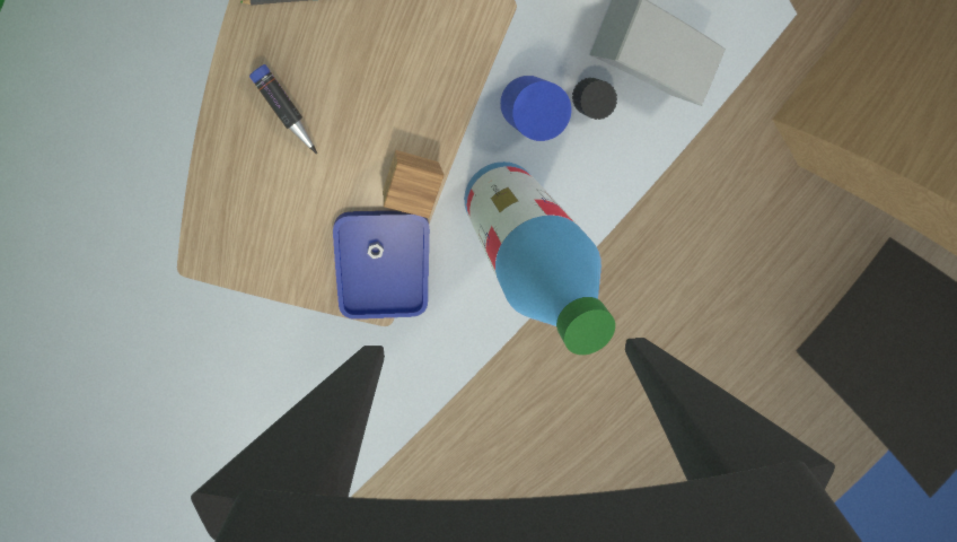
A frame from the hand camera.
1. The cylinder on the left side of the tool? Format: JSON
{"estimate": false}
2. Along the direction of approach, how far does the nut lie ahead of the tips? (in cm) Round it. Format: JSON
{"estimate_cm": 27}
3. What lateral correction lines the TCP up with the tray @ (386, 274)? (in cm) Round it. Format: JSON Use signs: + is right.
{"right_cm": -9}
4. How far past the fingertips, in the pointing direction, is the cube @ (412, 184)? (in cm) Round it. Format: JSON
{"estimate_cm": 23}
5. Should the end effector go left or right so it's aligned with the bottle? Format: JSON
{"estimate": "right"}
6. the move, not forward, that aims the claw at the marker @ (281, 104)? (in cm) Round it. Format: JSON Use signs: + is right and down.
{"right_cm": -16, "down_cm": -8}
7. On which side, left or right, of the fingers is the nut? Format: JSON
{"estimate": "left"}
